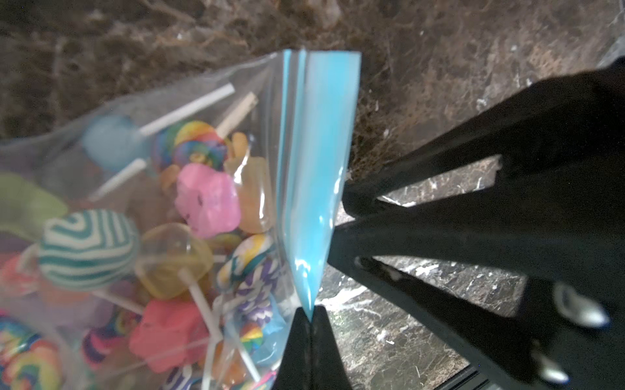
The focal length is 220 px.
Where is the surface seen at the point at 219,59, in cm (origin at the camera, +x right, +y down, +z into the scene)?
(-3.2, -4.6, 7.9)

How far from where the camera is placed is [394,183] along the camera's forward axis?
0.088 m

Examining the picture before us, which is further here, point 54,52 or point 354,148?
point 354,148

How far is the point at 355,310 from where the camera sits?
14.0 cm

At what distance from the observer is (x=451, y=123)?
0.124 metres

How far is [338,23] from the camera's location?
8.9 centimetres

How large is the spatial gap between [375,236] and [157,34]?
9.2 cm

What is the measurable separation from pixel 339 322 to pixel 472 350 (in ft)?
0.291

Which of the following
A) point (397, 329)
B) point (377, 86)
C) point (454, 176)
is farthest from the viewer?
point (397, 329)

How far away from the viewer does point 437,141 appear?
0.257 feet

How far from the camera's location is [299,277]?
8.0cm

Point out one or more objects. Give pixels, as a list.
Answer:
- clear ziploc bag [169,188]
- blue zip strip [314,169]

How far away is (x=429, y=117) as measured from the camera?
0.117m

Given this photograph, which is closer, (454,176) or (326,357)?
(326,357)

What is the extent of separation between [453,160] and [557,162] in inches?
1.03

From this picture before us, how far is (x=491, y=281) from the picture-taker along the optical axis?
18.8 cm

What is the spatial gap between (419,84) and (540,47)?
91mm

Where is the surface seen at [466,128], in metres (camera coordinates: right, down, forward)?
(0.053, -0.021, 0.074)
